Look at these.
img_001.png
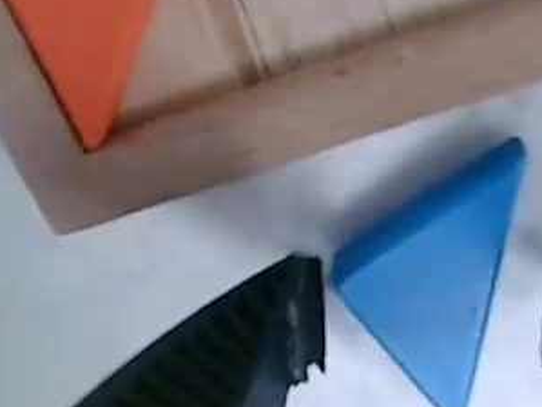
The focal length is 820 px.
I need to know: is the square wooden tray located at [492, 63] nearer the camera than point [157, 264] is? yes
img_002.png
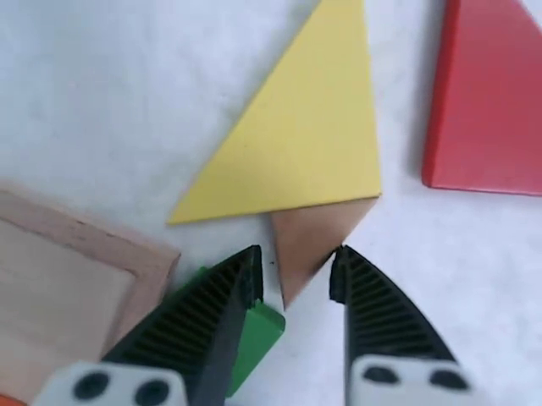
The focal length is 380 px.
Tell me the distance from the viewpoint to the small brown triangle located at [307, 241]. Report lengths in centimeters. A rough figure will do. approx. 13 centimetres
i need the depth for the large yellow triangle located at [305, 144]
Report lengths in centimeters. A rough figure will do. approx. 12 centimetres
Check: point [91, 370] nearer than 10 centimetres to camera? yes
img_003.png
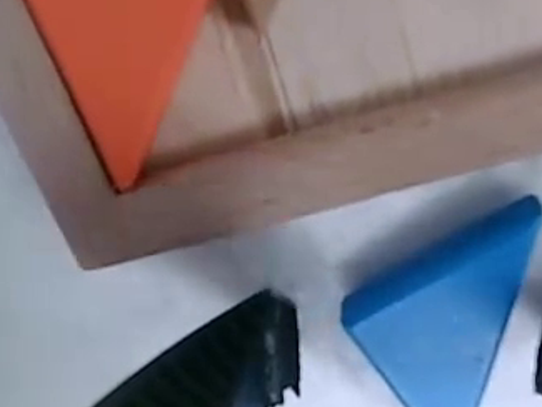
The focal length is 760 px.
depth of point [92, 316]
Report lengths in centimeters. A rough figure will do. approx. 13 centimetres
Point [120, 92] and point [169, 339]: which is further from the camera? point [169, 339]
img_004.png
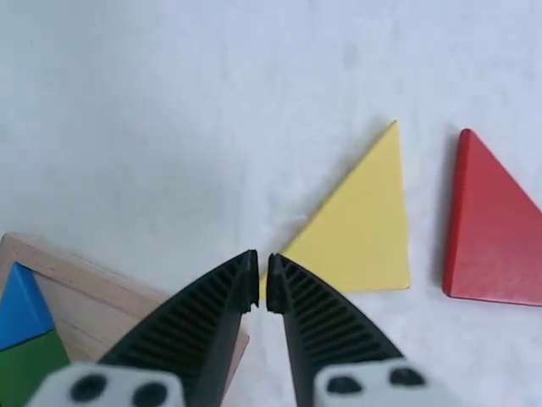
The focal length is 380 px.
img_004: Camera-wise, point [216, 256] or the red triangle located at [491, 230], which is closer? the red triangle located at [491, 230]
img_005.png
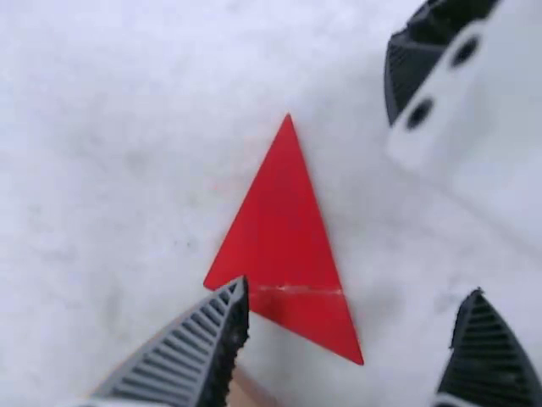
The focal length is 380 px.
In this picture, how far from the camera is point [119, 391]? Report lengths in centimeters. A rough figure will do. approx. 8 centimetres
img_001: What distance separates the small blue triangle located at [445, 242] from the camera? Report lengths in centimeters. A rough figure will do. approx. 12 centimetres
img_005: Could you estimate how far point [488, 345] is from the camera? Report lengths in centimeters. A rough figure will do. approx. 9 centimetres
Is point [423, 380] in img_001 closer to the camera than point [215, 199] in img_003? no
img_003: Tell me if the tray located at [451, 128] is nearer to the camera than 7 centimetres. no
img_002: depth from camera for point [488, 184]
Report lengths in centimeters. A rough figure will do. approx. 12 centimetres
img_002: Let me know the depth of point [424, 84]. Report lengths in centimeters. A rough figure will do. approx. 12 centimetres
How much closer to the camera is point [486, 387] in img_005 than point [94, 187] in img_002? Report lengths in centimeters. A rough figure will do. 5 centimetres
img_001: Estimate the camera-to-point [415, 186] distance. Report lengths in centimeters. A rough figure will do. approx. 12 centimetres
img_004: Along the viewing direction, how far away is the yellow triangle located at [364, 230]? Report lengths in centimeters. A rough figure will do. approx. 16 centimetres
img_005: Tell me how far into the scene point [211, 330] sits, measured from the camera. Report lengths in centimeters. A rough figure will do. approx. 10 centimetres
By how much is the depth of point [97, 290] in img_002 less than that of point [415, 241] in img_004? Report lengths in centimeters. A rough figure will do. 2 centimetres
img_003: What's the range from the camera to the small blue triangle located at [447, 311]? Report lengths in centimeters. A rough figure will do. approx. 12 centimetres
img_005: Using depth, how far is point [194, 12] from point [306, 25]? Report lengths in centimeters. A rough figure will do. approx. 3 centimetres
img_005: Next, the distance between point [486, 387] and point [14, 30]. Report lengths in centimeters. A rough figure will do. approx. 16 centimetres
